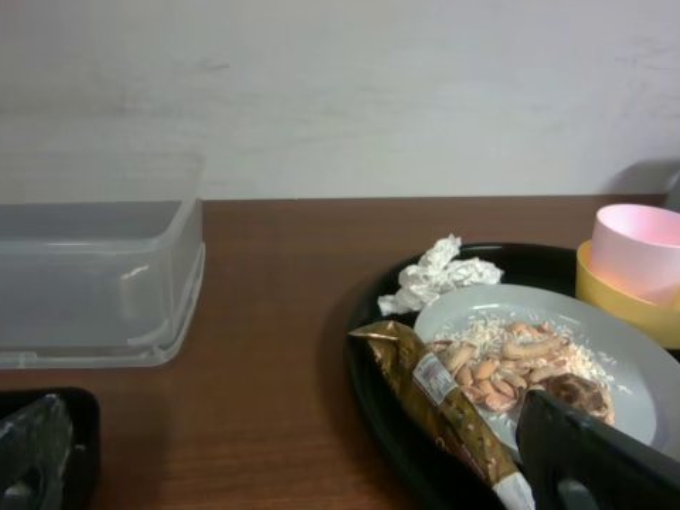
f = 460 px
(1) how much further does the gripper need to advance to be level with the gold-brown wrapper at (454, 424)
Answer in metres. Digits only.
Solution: 0.128
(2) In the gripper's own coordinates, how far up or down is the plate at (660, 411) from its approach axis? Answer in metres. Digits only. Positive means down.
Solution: 0.158
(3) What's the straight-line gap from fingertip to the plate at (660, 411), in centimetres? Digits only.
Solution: 33.4
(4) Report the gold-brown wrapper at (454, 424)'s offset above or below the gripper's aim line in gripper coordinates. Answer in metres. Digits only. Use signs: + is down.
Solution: 0.136
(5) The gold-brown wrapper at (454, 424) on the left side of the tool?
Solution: no
